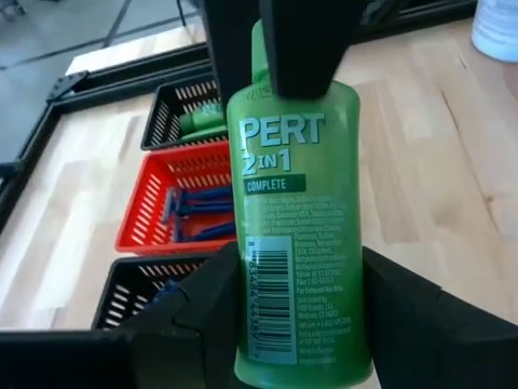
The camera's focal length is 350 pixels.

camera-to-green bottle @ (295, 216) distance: 8.3 cm
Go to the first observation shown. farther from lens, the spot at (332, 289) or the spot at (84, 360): the spot at (332, 289)
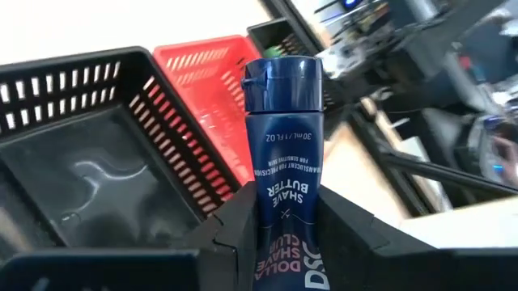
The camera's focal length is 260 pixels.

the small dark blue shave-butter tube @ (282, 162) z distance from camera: 8.3 cm
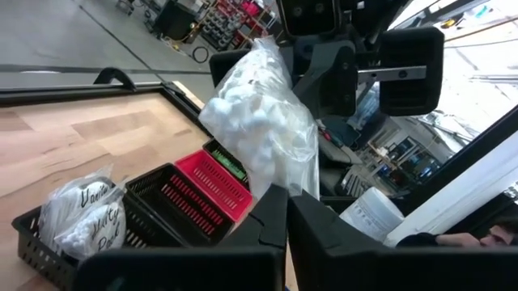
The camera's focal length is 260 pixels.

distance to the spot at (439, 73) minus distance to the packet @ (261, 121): 7.3 cm
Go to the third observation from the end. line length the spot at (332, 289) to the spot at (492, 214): 26.7 cm
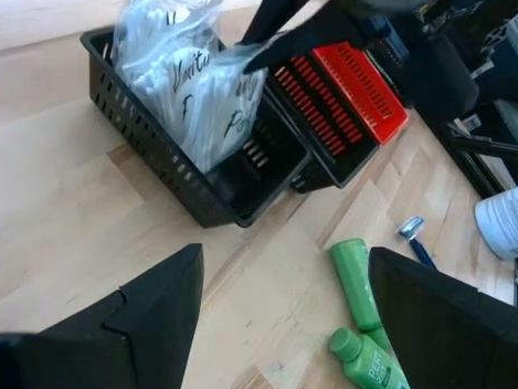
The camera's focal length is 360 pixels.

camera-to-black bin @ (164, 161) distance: 23.9 cm
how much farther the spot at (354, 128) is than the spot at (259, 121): 8.4 cm
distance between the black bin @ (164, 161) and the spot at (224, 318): 11.5 cm
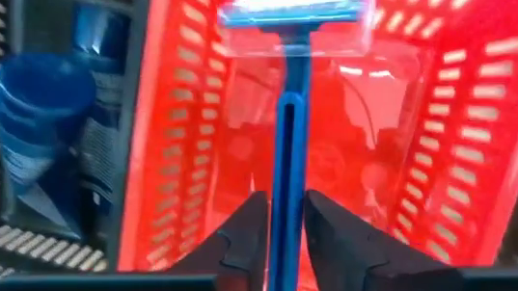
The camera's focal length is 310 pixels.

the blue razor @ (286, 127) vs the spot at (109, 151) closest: the blue razor @ (286, 127)
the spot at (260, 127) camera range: 15.1 cm
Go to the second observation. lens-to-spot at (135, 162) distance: 20.2 cm
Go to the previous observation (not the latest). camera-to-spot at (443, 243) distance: 48.2 cm
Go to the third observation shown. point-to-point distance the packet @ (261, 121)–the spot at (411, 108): 14.5 cm
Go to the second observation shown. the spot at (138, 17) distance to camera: 26.3 cm
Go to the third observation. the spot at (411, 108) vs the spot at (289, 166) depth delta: 9.3 cm
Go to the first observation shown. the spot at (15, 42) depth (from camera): 316.8 cm
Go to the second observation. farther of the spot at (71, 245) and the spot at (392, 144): the spot at (392, 144)
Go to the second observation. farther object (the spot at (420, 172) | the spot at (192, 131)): the spot at (420, 172)
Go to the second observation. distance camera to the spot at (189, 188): 21.6 cm
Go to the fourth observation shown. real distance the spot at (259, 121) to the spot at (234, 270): 12.6 cm
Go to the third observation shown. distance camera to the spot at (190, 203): 42.0 cm
